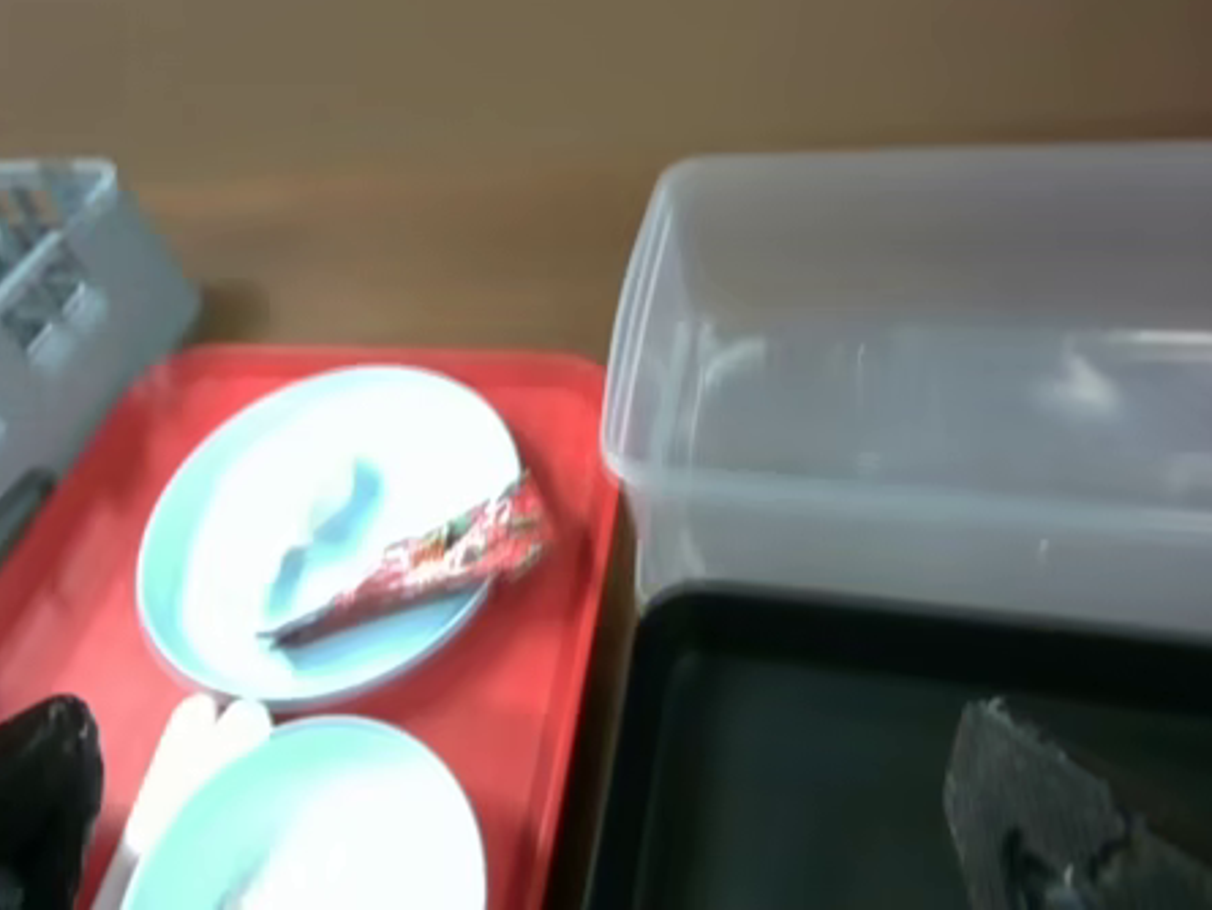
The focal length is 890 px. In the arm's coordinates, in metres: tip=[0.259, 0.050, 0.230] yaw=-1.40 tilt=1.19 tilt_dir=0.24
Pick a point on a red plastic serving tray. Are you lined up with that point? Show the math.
Red plastic serving tray: at (50, 638)
Where the gripper would land, going straight down: below the picture
Error right in the picture ≈ -0.271 m
Error up in the picture ≈ 0.168 m
Picture right, in the arm's axes = (cos(yaw), sin(yaw)) = (cos(-1.40), sin(-1.40)) = (0.170, -0.985)
Picture up, in the arm's axes = (-sin(yaw), cos(yaw)) = (0.985, 0.170)
Move = error right × picture right + error up × picture up = -0.271 × (0.170, -0.985) + 0.168 × (0.985, 0.170) = (0.119, 0.295) m
Goal = tip + move = (0.259, 0.050) + (0.119, 0.295) = (0.378, 0.345) m
Distance to move = √(0.119² + 0.295²) = 0.318 m
Lined up (within 0.02 m)? 0.318 ≥ 0.02, so no
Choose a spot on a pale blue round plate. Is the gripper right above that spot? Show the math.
Pale blue round plate: at (388, 431)
Where the gripper would land, going straight down: below the picture
Error right in the picture ≈ -0.111 m
Error up in the picture ≈ 0.265 m
Picture right, in the arm's axes = (cos(yaw), sin(yaw)) = (cos(-1.40), sin(-1.40)) = (0.170, -0.985)
Picture up, in the arm's axes = (-sin(yaw), cos(yaw)) = (0.985, 0.170)
Move = error right × picture right + error up × picture up = -0.111 × (0.170, -0.985) + 0.265 × (0.985, 0.170) = (0.242, 0.154) m
Goal = tip + move = (0.259, 0.050) + (0.242, 0.154) = (0.501, 0.204) m
Distance to move = √(0.242² + 0.154²) = 0.287 m
Lined up (within 0.02 m)? 0.287 ≥ 0.02, so no
